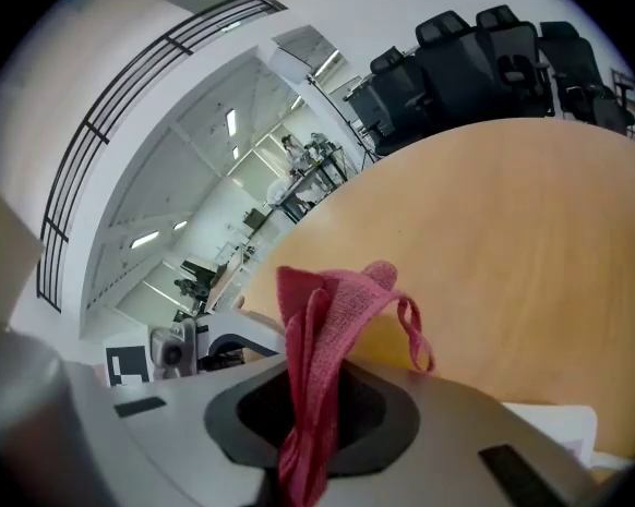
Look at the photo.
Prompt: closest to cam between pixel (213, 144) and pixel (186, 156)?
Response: Pixel (186, 156).

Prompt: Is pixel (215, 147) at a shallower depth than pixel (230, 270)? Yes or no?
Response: No.

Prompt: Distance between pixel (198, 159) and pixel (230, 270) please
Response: Approx. 2.86 m.

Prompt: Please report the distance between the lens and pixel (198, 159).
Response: Approx. 2.97 m.

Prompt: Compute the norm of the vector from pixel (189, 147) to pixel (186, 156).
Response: Approx. 0.21 m.

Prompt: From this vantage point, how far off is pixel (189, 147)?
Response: Approx. 2.34 m.

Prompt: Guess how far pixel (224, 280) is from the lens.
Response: Approx. 2.15 m.

